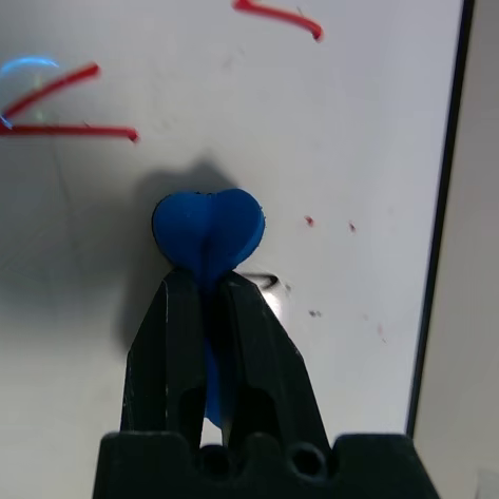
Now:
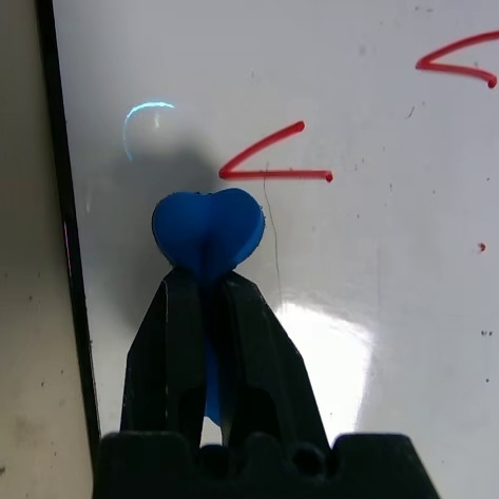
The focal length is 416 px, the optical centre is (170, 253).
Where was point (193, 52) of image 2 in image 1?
out of view
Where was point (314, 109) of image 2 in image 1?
[113, 46]
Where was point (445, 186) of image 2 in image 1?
[268, 150]
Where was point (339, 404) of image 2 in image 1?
hidden
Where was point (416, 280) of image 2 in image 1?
hidden
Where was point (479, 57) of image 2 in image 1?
[302, 2]
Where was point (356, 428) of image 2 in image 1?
hidden
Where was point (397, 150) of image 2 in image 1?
[212, 106]
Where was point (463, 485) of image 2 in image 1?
hidden
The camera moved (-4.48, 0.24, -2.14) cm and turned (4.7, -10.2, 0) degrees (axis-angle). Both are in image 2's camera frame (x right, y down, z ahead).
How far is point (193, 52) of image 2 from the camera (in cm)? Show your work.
Same point in image 1: out of view, so can't triangulate
Estimated depth ≈ 13.7 cm
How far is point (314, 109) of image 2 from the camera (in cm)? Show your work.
Same point in image 1: (113, 46)
Lens distortion: small
With the camera's turn undone = (113, 46) rotated by (-4.7, 10.2, 0) degrees = (188, 89)
Disparity in x = 188 − 314 = -126 px
Pixels from centre = 188 − 170 = 18 px
Depth = (focal length × move right − pixels from centre × move ahead) ÷ disparity = (416 × (-4.48) − 18 × (-2.14)) ÷ (-126) = (-1863.68 − (-38.52)) ÷ (-126) = -1825.16 ÷ (-126) = 14.5 cm
